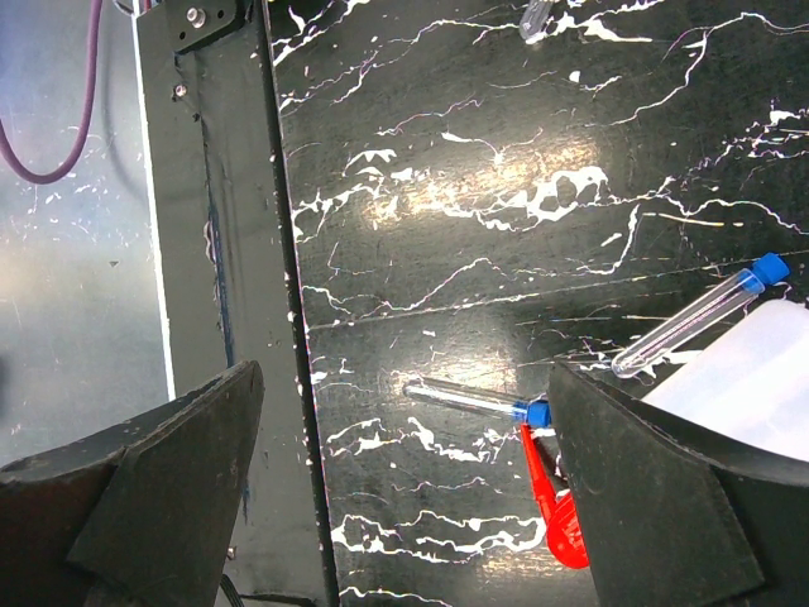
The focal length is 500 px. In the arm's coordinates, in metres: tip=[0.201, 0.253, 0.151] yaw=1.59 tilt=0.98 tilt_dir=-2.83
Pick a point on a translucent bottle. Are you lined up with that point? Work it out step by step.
Translucent bottle: pixel (759, 381)
Where the gripper would land if lowered straight down: (507, 353)
Error right in the image ≈ 0.109 m
Error up in the image ≈ -0.008 m
Image right, in the arm's axes = (cos(yaw), sin(yaw)) = (cos(1.59), sin(1.59)) = (-0.019, 1.000)
Image up, in the arm's axes = (-sin(yaw), cos(yaw)) = (-1.000, -0.019)
Move = error right × image right + error up × image up = 0.109 × (-0.019, 1.000) + (-0.008) × (-1.000, -0.019) = (0.006, 0.109) m
Target = tip + move = (0.201, 0.253) + (0.006, 0.109) = (0.207, 0.362) m
Length of the move = √(0.006² + 0.109²) = 0.109 m
Lined up (within 0.02 m)? 0.109 ≥ 0.02, so no
